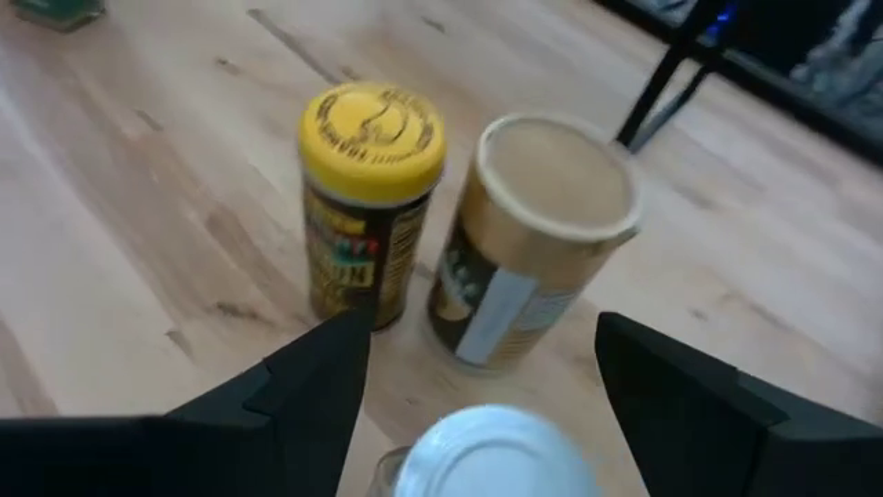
If you tore the picture into two strips with a vertical tear separating the yellow-lidded jar seen at (373, 129) from the tan-lidded jar seen at (547, 211), which strip would the yellow-lidded jar seen at (373, 129) be on, the right or left strip?
left
If you read the image row by row starting at the top edge, which of the tan-lidded jar seen at (547, 211) or the yellow-lidded jar seen at (373, 129) comes up first?
the yellow-lidded jar
Should I advise someone starting from the yellow-lidded jar seen at (373, 129) to search to the left in the image for the tan-lidded jar seen at (547, 211)?
no
